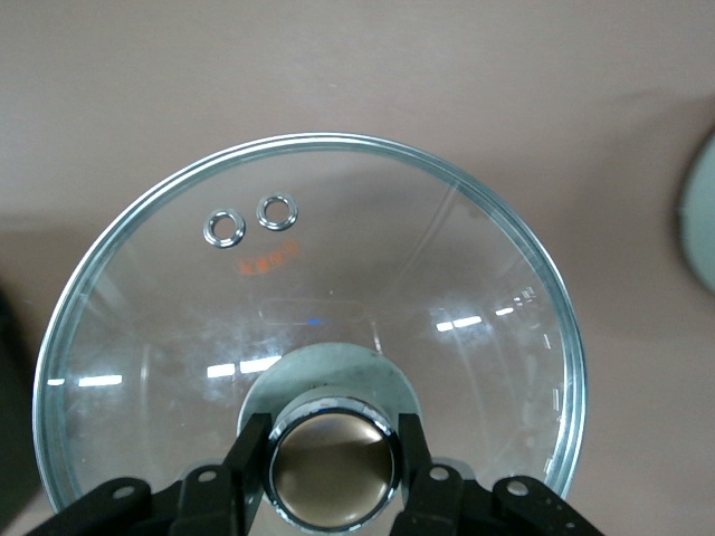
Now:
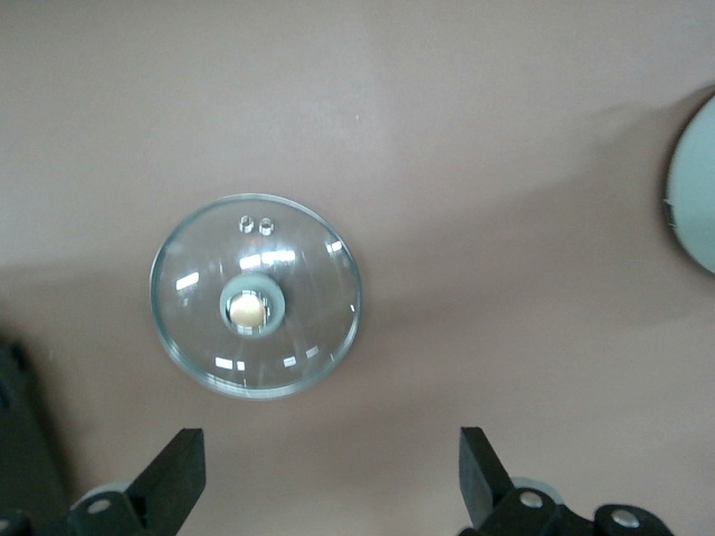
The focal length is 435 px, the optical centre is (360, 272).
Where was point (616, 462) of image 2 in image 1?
[580, 470]
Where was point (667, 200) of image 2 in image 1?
[682, 210]
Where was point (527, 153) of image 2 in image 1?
[525, 140]
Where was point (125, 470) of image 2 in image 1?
hidden
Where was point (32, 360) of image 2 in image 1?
[11, 304]
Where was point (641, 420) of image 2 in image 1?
[614, 433]
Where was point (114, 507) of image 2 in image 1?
on the gripper
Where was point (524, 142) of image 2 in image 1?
[522, 127]
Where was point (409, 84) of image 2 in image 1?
[394, 50]
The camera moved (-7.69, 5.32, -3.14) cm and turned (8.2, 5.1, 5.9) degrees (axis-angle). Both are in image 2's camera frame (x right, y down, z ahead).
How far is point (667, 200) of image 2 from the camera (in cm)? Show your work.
Same point in image 1: (682, 210)
Lens distortion: small
With the camera's turn undone = (682, 210) rotated by (-8.2, -5.1, -5.9) degrees = (617, 246)
Parallax in x = 617 - 667 = -50 px
Pixels from centre = 617 - 360 = 257 px
Depth = (focal length * move right - pixels from centre * move ahead) / parallax = (435 * (-7.69) - 257 * (-3.14)) / (-50) = (-3345.15 - (-806.98)) / (-50) = -2538.17 / (-50) = 50.8 cm
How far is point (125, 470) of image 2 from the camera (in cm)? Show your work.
Same point in image 1: hidden, so can't triangulate
Estimated depth ≈ 53.1 cm
